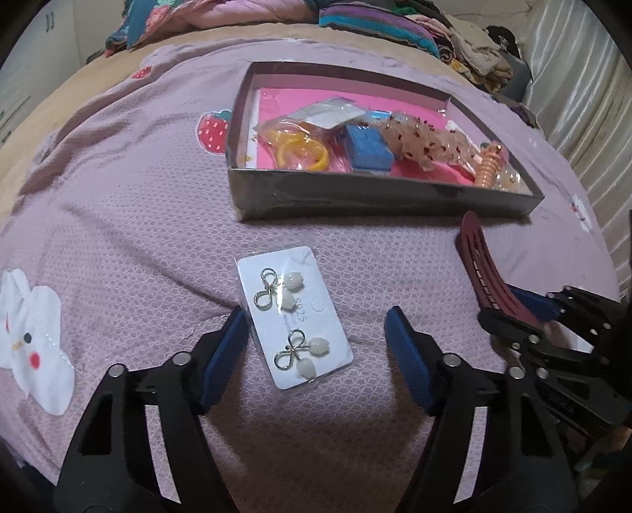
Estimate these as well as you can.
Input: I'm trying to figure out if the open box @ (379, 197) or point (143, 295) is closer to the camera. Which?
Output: Point (143, 295).
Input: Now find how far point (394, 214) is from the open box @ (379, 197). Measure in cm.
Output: 2.3 cm.
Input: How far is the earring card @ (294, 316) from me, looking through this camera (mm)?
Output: 105 mm.
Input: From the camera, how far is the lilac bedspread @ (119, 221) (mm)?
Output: 126 mm.
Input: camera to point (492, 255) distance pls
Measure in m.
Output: 0.158 m.
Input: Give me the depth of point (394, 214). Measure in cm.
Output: 15.9 cm.
